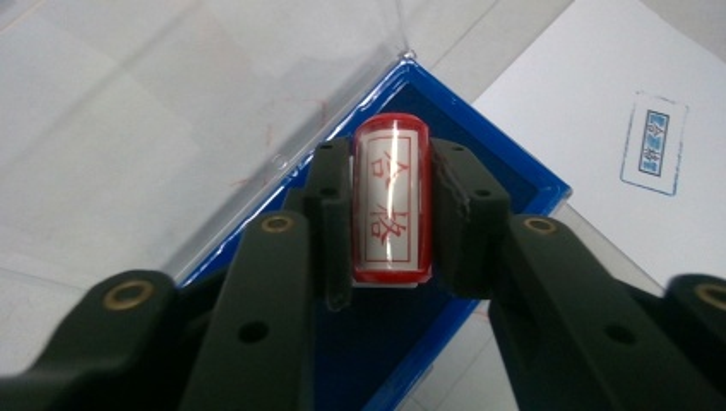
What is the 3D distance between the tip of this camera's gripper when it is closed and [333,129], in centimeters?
4.5

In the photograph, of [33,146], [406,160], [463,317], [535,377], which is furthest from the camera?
[33,146]

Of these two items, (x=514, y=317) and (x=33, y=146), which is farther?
(x=33, y=146)

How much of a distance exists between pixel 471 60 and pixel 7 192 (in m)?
0.203

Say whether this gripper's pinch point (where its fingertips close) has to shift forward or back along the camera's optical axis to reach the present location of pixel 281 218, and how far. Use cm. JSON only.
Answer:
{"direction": "back", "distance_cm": 2.6}

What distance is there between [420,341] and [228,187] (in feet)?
0.315

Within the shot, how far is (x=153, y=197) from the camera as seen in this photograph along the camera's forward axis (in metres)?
0.151

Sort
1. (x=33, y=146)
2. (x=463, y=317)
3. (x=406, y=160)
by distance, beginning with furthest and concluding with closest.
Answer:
(x=33, y=146) → (x=463, y=317) → (x=406, y=160)

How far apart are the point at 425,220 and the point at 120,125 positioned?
0.449 feet

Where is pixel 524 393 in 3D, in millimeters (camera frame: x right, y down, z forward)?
(30, 35, 69)

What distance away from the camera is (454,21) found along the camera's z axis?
172mm

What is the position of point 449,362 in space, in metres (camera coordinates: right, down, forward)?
(0.033, 0.060, 0.142)

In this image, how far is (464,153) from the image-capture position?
10.3 centimetres

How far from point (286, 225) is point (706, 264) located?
174 millimetres

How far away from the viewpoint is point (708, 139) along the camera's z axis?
0.532 ft

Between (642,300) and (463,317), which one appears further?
(463,317)

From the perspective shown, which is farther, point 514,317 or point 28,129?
point 28,129

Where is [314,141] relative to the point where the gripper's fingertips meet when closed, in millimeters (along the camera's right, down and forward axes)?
(-23, -20, 34)

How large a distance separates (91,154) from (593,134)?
0.703 feet

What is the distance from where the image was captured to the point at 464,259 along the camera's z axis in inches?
3.37

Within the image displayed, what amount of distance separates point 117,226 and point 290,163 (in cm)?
7.5

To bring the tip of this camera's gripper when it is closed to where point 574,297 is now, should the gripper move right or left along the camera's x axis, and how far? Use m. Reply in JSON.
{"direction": "right", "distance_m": 0.029}

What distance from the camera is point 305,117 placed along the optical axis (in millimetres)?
160

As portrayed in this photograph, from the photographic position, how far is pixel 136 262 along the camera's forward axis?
0.145m

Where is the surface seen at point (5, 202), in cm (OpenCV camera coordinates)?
(-14.3, -0.1, 14.8)

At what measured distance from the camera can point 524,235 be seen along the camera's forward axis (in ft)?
0.249

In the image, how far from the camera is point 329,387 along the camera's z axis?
12.5 centimetres
